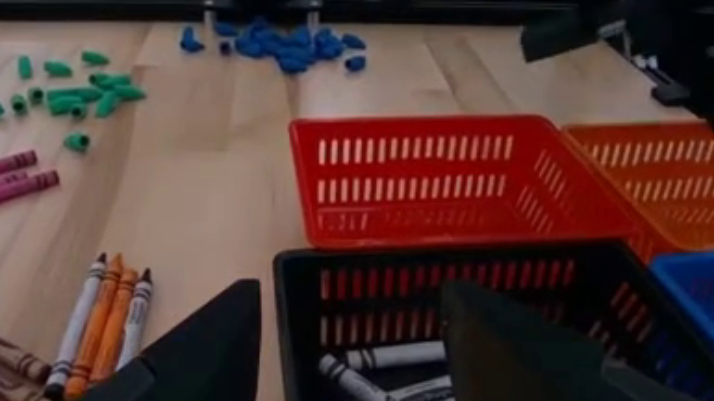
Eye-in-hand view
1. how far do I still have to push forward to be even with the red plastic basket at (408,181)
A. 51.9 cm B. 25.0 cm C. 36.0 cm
B.
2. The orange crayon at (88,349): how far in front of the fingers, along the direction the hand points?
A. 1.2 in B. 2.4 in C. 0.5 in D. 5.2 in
D.
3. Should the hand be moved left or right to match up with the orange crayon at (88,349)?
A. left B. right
A.
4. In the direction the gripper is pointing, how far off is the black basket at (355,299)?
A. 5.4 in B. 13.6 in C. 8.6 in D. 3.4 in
A.
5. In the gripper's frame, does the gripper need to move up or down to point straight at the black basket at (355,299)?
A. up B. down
B.
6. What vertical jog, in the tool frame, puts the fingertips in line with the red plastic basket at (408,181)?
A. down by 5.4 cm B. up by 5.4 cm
A.
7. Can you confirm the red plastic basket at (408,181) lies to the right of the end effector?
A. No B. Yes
B.
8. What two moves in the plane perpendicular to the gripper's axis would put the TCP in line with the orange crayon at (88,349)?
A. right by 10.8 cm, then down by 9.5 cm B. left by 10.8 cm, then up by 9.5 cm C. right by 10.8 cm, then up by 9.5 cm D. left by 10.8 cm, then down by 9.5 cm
D.
